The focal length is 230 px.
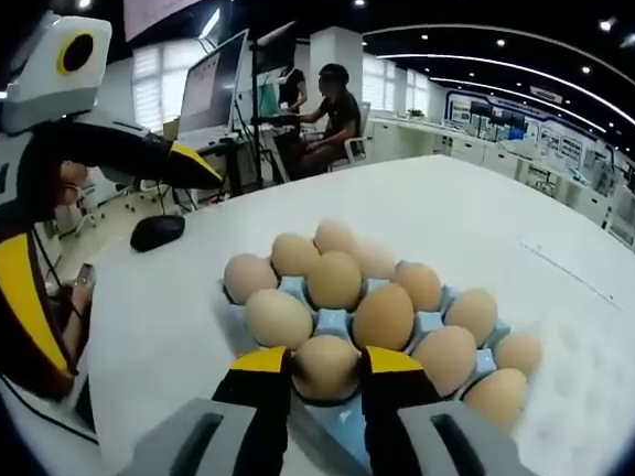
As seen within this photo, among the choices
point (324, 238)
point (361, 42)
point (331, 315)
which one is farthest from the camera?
point (361, 42)

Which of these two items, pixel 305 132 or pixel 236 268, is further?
pixel 305 132

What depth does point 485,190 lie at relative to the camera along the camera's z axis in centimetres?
50.9

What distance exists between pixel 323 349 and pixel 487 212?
45.7 centimetres

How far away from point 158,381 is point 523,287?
0.396m

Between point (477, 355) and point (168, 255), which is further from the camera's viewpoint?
point (168, 255)

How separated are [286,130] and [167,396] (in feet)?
6.808

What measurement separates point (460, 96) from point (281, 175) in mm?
6210

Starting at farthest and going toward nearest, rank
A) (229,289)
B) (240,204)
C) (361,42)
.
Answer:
(361,42) → (240,204) → (229,289)

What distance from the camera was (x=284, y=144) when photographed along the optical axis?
1955 millimetres

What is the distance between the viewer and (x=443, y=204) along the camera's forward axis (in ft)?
1.343

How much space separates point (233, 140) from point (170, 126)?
8.207ft

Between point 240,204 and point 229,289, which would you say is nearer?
point 229,289

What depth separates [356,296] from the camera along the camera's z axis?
161 millimetres

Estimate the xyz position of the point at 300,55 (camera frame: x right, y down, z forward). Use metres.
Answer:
(-0.406, -3.907, 3.847)

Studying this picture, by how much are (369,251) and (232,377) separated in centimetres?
15.0

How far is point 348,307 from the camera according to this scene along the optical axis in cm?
15.9

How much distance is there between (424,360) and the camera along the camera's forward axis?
10.7 centimetres

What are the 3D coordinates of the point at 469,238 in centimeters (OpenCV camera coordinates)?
(23.0, 0.0, 30.1)

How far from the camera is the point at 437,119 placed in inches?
224.45

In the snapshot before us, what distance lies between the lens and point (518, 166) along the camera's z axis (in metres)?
1.652

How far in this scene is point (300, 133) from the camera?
1913mm

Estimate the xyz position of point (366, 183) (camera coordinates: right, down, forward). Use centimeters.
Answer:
(10.9, -12.2, 50.2)
